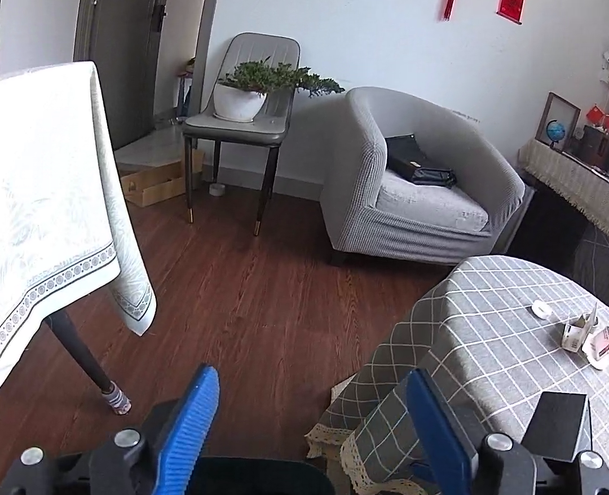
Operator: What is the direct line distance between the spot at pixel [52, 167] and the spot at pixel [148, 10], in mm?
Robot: 2459 millimeters
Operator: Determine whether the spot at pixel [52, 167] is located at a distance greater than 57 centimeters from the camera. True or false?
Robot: false
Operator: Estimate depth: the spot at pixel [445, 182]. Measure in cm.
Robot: It's 134.2 centimeters away.
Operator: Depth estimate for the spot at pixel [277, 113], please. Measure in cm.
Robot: It's about 150.7 centimeters away.
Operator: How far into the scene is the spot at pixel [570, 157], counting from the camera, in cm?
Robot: Depth: 123.1 centimeters.
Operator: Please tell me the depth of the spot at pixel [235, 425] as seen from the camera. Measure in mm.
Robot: It's about 714 millimeters away.
